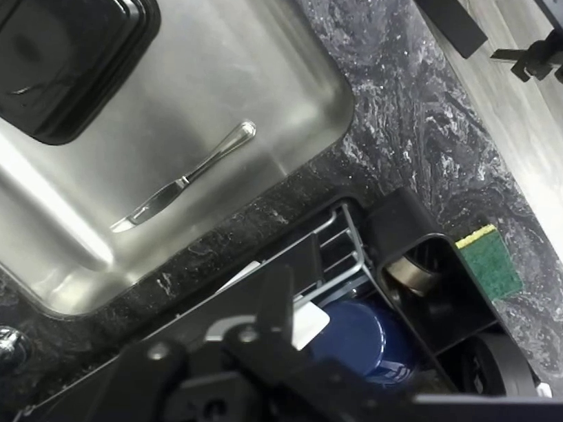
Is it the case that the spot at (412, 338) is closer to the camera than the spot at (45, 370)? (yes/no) Yes
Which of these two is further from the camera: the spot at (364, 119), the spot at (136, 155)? The spot at (136, 155)
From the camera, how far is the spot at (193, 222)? About 64.3 cm
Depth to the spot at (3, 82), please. About 58.0 cm
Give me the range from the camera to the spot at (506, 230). About 51.4 cm
